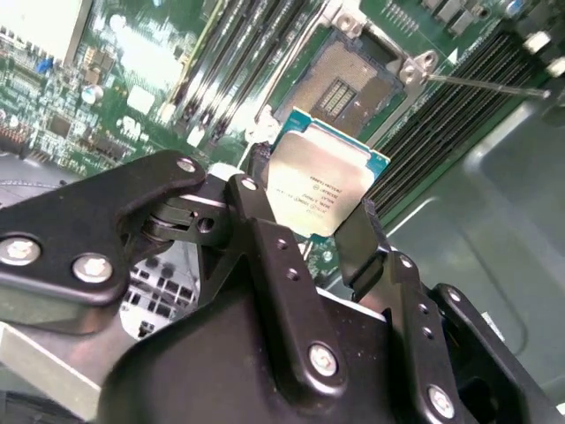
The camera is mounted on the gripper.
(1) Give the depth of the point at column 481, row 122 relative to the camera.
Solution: 210 mm
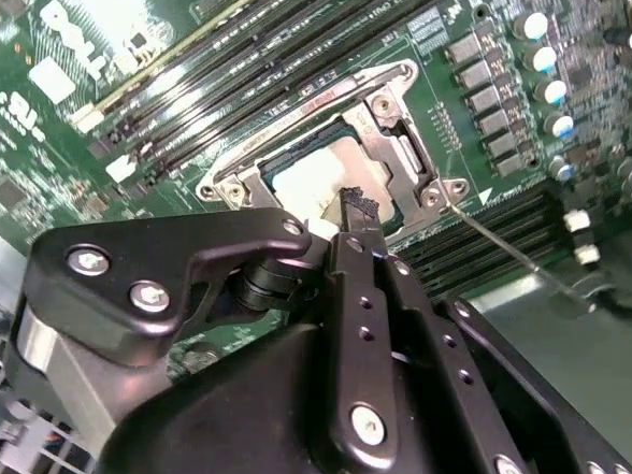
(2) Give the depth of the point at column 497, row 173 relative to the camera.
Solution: 182 mm
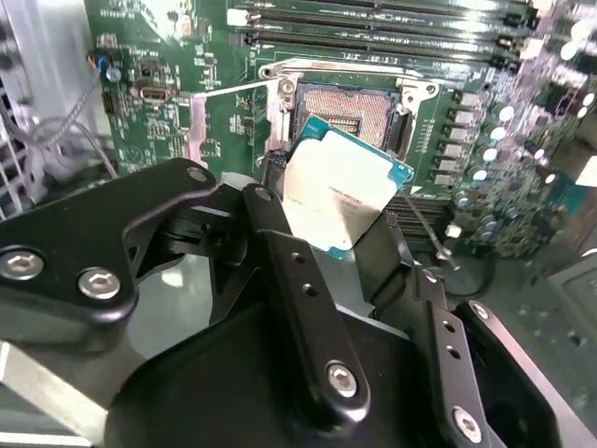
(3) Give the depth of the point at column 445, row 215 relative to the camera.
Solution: 251 mm
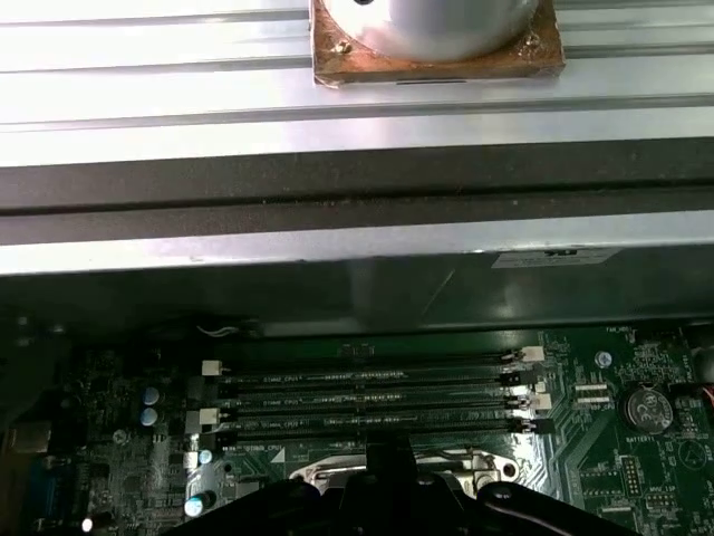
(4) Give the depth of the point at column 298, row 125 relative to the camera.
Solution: 274 mm
